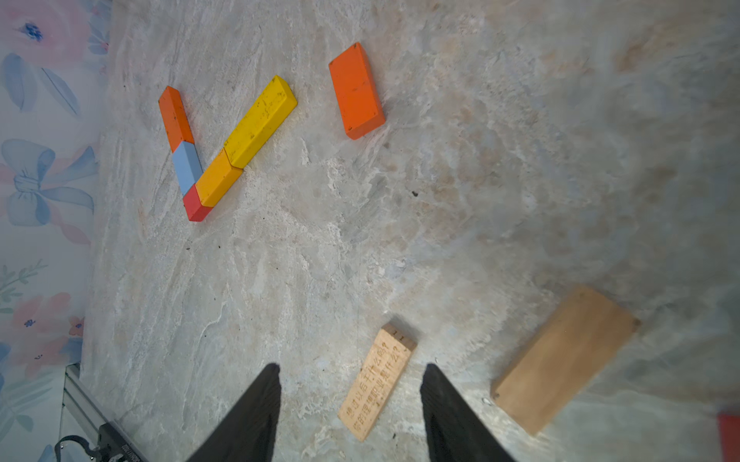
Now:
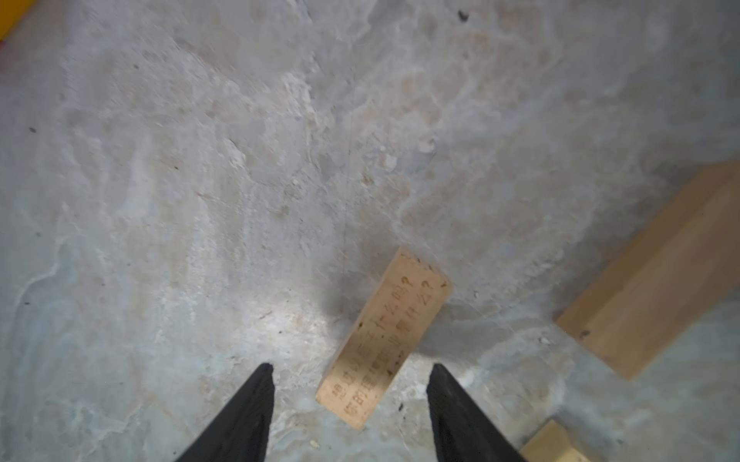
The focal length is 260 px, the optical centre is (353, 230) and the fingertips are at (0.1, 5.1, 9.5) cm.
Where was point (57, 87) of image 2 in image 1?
[231, 227]
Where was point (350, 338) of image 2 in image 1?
[356, 378]
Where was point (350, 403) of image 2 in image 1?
[356, 422]
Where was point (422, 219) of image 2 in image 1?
[400, 306]
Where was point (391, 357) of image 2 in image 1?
[378, 394]
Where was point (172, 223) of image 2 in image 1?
[273, 298]
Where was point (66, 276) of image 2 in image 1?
[224, 323]
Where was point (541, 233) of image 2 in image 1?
[473, 322]
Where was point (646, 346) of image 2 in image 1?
[540, 412]
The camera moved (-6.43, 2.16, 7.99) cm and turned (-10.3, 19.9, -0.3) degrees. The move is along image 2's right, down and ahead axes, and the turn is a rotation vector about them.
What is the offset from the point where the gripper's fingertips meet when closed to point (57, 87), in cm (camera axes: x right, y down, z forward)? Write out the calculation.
Match in image 1: (231, 227)
Lens distortion: small, but non-square pixels can throw off triangulation
Depth: about 14.0 cm
Right of the camera: about -16.0 cm
Down from the camera: about -7.3 cm
From the fingertips = (right, down, depth) - fingertips = (-16.0, -7.3, 14.0) - (0.1, 5.1, 9.5) = (-16.1, -12.4, 4.5) cm
Between the fingers? no
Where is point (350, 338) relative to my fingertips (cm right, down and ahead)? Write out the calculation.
Match in image 1: (356, 378)
Lens distortion: small
Corrected for the turn = (356, 378) rotated by (10.3, -19.9, 0.3) degrees = (265, 327)
Parallax in x = 265 - 350 = -85 px
Pixels from centre = 265 - 353 = -88 px
Depth = (focal length * move right - pixels from centre * move ahead) / parallax = (260 * (-6.43) - (-88) * 7.99) / (-85) = (-1671.8 - (-703.12)) / (-85) = -968.68 / (-85) = 11.4 cm
Right of the camera: about -0.2 cm
Down from the camera: about 4.4 cm
From the fingertips = (right, down, depth) - fingertips = (-0.2, 4.4, 11.4) - (0.1, 5.1, 9.5) = (-0.3, -0.7, 1.9) cm
Between the fingers? no
